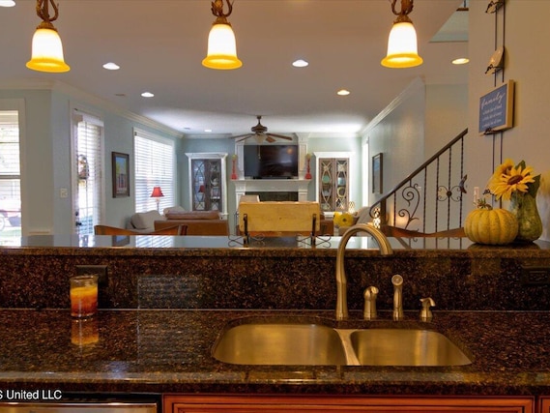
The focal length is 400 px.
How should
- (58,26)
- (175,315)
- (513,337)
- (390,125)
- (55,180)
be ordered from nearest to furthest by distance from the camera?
(513,337) < (175,315) < (58,26) < (55,180) < (390,125)

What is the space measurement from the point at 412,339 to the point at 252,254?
578 millimetres

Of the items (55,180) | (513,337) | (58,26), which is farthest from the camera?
(55,180)

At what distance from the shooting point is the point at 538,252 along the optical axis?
130 cm

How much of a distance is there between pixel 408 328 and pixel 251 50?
10.1 feet

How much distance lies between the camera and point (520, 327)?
118cm

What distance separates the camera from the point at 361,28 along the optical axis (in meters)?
3.13

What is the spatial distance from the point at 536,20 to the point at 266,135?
7127 mm

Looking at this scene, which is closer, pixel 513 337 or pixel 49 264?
pixel 513 337

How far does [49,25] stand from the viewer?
1.58m

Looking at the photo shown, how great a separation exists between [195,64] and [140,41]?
2.36ft

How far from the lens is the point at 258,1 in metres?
2.71

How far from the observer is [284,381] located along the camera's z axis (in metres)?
0.89

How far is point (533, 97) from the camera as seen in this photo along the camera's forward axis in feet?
5.29

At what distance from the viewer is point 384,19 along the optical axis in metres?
2.97

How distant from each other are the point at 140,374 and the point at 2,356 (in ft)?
1.29

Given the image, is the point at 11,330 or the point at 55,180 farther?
the point at 55,180

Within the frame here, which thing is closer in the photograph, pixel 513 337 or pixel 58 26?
pixel 513 337

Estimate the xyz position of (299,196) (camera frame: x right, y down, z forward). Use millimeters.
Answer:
(577, -230, 9558)

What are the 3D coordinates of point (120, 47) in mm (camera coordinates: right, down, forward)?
(-1384, -1420, 3651)

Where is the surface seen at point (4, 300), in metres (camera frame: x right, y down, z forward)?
(-0.94, 0.33, 1.43)

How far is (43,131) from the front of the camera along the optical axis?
16.0 ft

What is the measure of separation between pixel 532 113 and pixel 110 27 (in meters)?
2.98
